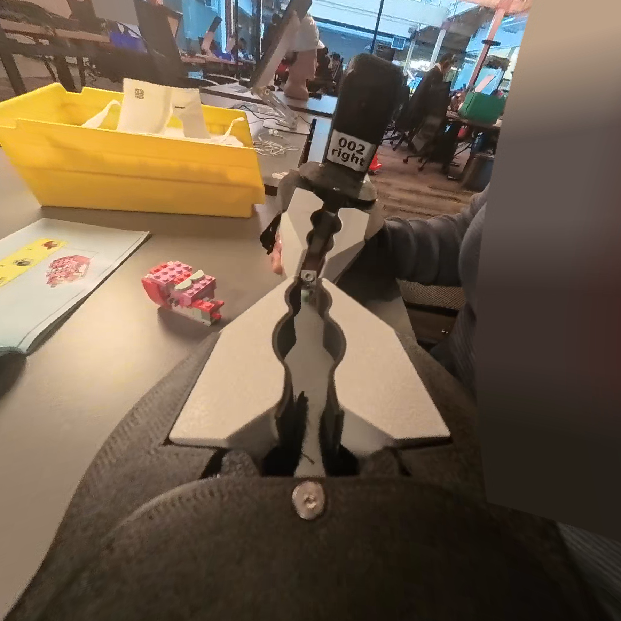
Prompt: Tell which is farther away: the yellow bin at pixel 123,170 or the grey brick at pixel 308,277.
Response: the yellow bin

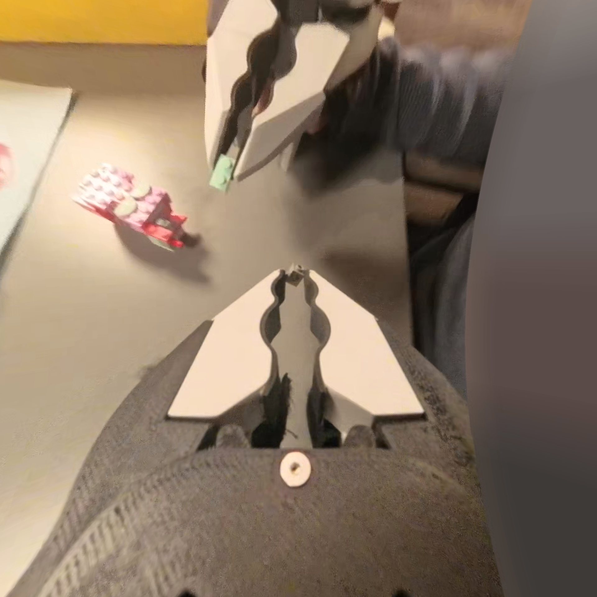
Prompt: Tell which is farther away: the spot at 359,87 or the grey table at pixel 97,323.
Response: the spot at 359,87

